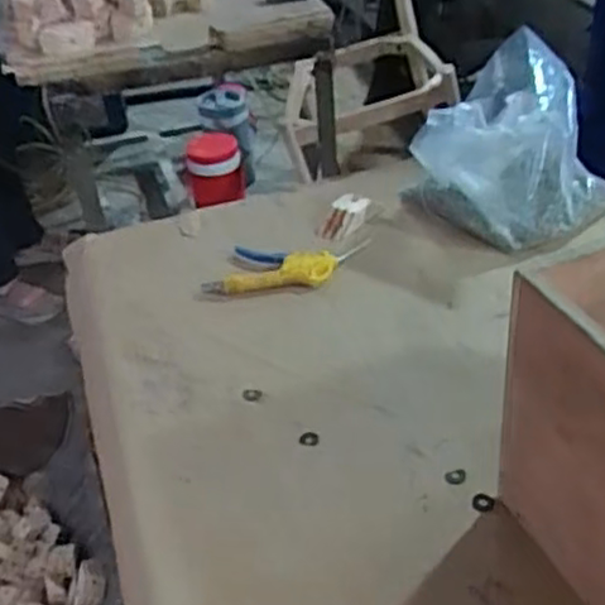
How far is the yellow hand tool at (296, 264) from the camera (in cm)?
96.1
